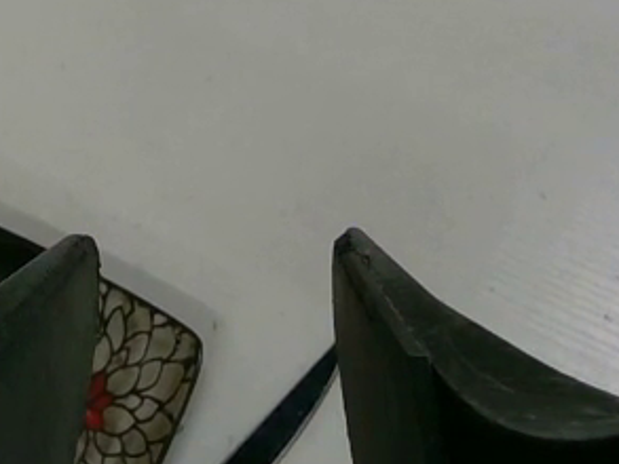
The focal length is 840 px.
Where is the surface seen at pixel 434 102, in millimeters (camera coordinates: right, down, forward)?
(58, -61, 391)

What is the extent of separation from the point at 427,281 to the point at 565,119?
95 millimetres

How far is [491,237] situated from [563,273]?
32 millimetres

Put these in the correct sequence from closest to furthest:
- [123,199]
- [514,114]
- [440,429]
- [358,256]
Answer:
1. [440,429]
2. [358,256]
3. [514,114]
4. [123,199]

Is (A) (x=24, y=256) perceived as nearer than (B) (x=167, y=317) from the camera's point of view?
No

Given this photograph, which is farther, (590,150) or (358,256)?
(590,150)

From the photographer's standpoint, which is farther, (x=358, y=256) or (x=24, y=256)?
(x=24, y=256)

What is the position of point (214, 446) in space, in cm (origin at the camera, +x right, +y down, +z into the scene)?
(-4.0, 8.9, 35.9)

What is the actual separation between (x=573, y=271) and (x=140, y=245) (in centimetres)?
19.4

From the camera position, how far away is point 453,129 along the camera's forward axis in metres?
0.384

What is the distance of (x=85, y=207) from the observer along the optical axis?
41.1 centimetres

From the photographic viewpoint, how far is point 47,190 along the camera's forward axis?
41.9 cm

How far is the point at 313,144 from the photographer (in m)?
0.397

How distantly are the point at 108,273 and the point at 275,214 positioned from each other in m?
0.085

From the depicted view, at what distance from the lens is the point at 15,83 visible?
448 millimetres

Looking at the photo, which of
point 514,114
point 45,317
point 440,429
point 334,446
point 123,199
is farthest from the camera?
point 123,199

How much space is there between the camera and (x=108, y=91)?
1.417 ft

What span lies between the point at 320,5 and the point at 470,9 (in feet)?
0.247

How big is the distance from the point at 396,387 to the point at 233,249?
11.82 inches

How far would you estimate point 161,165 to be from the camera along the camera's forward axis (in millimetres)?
410

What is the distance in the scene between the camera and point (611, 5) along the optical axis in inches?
15.26

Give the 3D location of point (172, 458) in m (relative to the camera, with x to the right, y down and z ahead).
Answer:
(-0.059, 0.095, 0.361)

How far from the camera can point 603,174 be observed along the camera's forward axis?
0.363 metres
